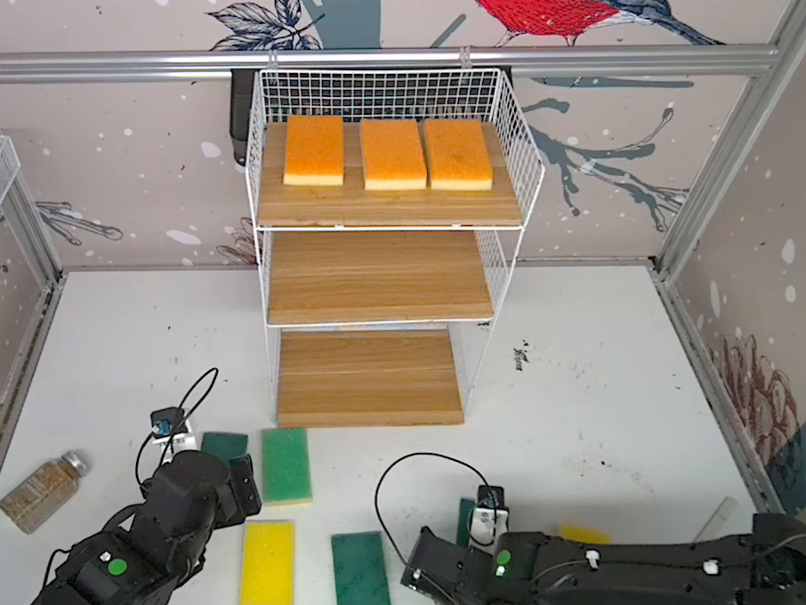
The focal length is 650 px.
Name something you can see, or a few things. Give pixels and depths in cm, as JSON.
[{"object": "orange sponge", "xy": [458, 157], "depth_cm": 74.7}, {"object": "bottom wooden shelf board", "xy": [326, 379], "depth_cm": 106.0}]
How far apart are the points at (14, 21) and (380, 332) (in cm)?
73.2
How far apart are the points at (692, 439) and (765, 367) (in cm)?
15.7
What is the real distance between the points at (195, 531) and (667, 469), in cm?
72.5
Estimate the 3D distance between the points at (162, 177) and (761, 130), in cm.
97.5
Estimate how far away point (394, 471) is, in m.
0.724
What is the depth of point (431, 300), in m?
0.847
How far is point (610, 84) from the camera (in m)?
1.000
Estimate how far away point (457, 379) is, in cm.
106.4
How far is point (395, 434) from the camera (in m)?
1.000
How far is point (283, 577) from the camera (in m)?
0.851
